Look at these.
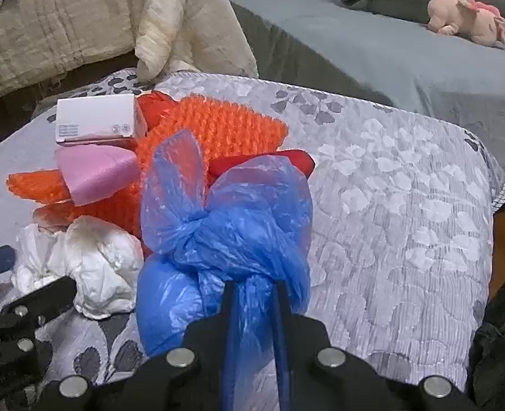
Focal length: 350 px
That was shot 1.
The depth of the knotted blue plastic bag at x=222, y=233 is 13.2 cm.
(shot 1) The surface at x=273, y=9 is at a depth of 117.6 cm.
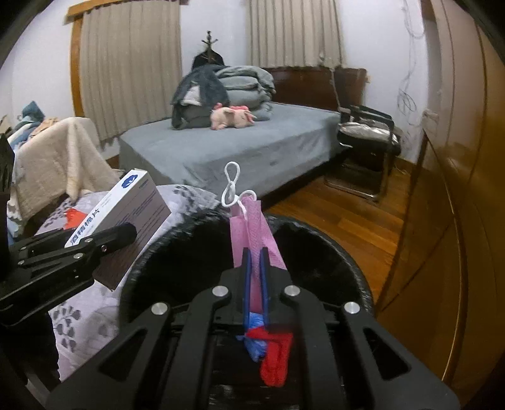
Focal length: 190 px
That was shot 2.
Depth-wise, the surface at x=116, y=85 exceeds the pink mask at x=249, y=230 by 149.4 cm.
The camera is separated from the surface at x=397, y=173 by 167.3 cm.
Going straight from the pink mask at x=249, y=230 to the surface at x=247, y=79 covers 147.6 cm.
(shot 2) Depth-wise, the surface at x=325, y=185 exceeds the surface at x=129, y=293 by 127.2 cm.
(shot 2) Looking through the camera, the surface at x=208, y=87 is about 124.7 cm away.
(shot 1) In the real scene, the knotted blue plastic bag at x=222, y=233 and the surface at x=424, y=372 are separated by 13.0 cm, point to point.
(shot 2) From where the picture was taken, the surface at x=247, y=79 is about 123.3 cm away.
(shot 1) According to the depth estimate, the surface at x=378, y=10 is 123.9 cm from the camera.
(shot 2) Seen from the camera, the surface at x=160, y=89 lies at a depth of 211.2 cm.
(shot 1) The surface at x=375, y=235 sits 23.3 cm from the camera.
